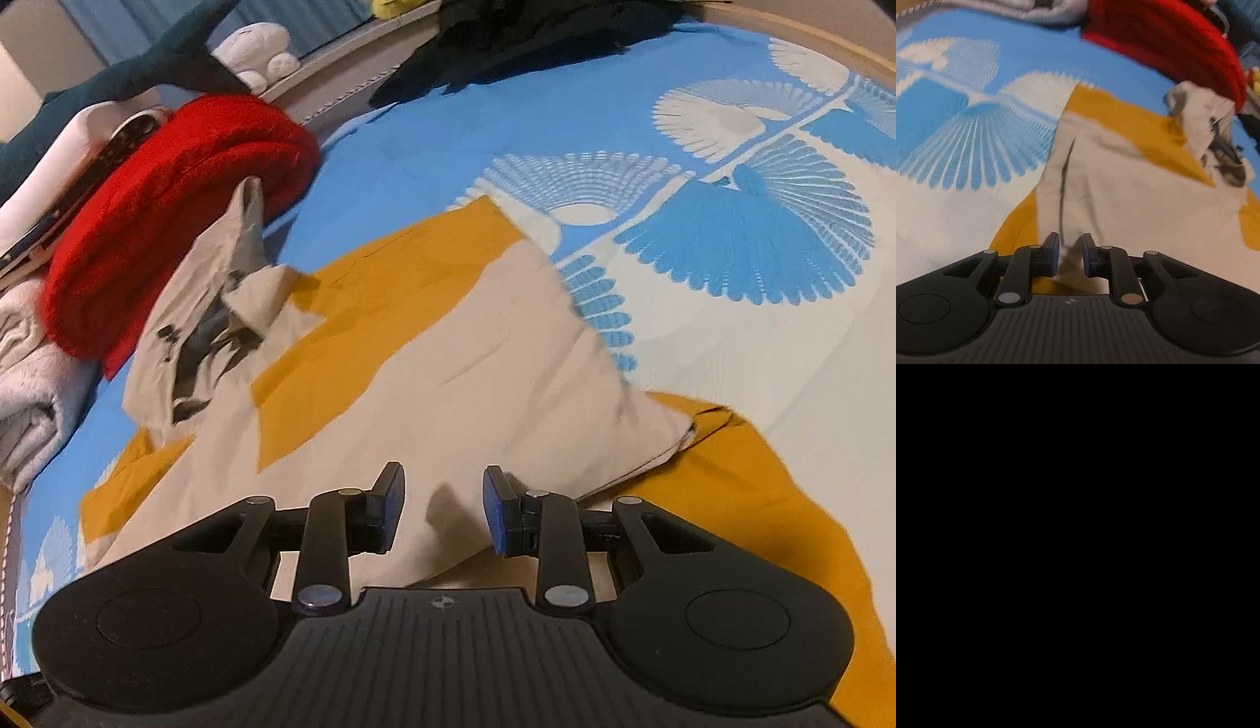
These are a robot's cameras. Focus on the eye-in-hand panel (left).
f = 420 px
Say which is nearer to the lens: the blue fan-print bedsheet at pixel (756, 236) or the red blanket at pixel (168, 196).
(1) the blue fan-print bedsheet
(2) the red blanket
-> 1
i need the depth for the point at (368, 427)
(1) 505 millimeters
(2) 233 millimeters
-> 2
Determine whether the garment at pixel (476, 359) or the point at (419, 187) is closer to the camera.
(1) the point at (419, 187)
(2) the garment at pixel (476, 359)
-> 2
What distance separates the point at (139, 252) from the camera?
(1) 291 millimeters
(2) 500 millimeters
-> 2
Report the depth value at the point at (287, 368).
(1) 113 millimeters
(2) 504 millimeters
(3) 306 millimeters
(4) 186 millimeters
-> 3
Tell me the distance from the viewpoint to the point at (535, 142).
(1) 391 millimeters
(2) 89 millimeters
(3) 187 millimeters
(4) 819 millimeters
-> 1
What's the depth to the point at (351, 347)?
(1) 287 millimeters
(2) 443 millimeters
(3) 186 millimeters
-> 1
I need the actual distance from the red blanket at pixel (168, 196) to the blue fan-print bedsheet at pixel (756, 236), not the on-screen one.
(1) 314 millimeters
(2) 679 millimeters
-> 2
